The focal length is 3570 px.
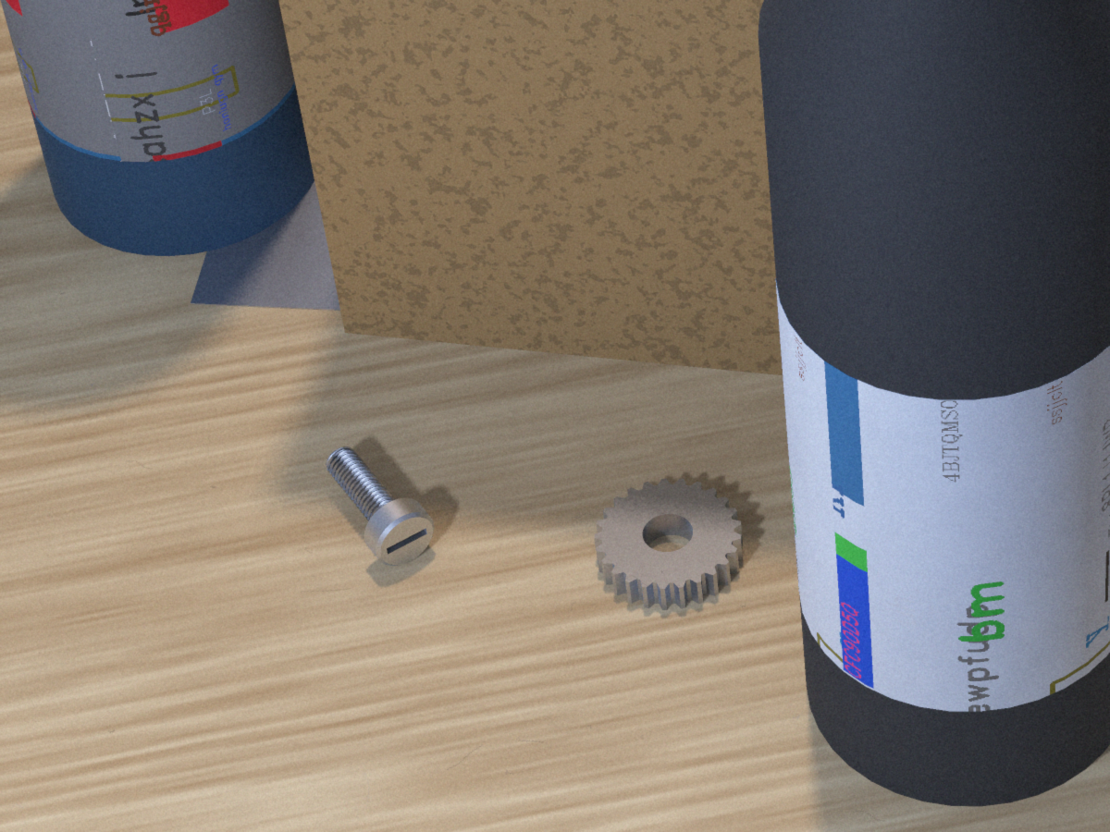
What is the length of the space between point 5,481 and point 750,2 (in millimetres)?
271

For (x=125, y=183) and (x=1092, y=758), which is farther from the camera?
(x=125, y=183)

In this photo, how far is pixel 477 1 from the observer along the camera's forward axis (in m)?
0.97

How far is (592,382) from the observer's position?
1057 millimetres

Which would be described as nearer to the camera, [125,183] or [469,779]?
[469,779]

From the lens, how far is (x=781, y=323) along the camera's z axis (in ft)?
2.82

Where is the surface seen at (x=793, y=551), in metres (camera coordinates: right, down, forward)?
(0.067, 0.038, 1.004)

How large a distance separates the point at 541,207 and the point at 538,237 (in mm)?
12

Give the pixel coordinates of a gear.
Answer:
(673,568)

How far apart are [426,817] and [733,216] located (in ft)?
0.63

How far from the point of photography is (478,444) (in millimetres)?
1045

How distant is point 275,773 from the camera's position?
0.97m

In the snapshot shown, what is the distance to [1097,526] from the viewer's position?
875mm

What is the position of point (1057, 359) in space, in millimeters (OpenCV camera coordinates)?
(116, -13, 822)

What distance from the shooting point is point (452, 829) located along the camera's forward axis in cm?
94.8

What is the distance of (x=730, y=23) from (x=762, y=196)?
0.06 m

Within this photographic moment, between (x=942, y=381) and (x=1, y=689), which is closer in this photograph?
(x=942, y=381)

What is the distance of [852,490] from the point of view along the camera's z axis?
86.4cm
